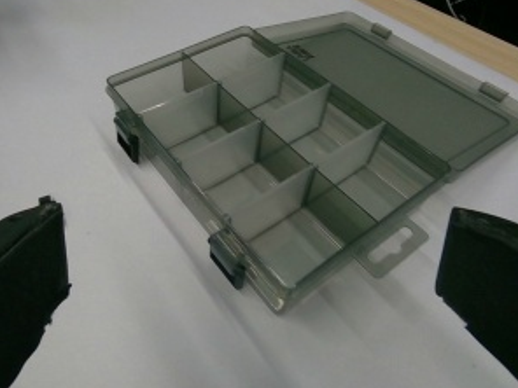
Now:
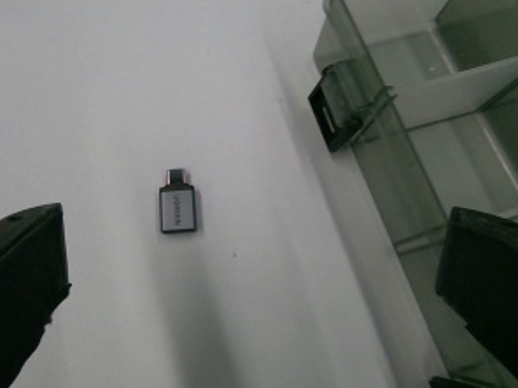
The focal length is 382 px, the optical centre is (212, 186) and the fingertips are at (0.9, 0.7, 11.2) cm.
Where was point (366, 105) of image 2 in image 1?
[133, 127]
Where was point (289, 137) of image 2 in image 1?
[110, 162]
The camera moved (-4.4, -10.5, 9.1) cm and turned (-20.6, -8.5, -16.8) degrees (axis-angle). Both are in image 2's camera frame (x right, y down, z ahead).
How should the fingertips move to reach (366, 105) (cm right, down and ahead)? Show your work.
Same point in image 1: (133, 127)
Lens distortion: small
Corrected for the turn = (133, 127) rotated by (20.6, 8.5, 16.8) degrees = (228, -40)
Parallax in y = -40 - 105 = -145 px
Pixels from centre = -40 - 186 = -226 px
Depth = (focal length * move down - pixels from centre * move ahead) / parallax = (382 * (-10.5) - (-226) * 9.1) / (-145) = (-4011 - (-2056.6)) / (-145) = -1954.4 / (-145) = 13.5 cm
Right of the camera = (x - centre x) * depth / focal length = (366 - 212) * 13.5 / 382 = 5.4 cm
Down from the camera = (y - centre y) * depth / focal length = (105 - 186) * 13.5 / 382 = -2.9 cm
From the fingertips = (right, down, depth) - fingertips = (5.4, -2.9, 13.5) - (0.9, 0.7, 11.2) = (4.5, -3.6, 2.3) cm
Between the fingers? no
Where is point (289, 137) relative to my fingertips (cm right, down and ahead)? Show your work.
Same point in image 1: (110, 162)
Lens distortion: small
Corrected for the turn = (110, 162) rotated by (20.6, 8.5, 16.8) degrees = (194, -5)
Parallax in y = -5 - 137 = -142 px
Pixels from centre = -5 - 186 = -191 px
Depth = (focal length * move down - pixels from centre * move ahead) / parallax = (382 * (-10.5) - (-191) * 9.1) / (-142) = (-4011 - (-1738.1)) / (-142) = -2272.9 / (-142) = 16.0 cm
Right of the camera = (x - centre x) * depth / focal length = (289 - 212) * 16.0 / 382 = 3.2 cm
Down from the camera = (y - centre y) * depth / focal length = (137 - 186) * 16.0 / 382 = -2.1 cm
From the fingertips = (right, down, depth) - fingertips = (3.2, -2.1, 16.0) - (0.9, 0.7, 11.2) = (2.3, -2.8, 4.8) cm
Between the fingers? no
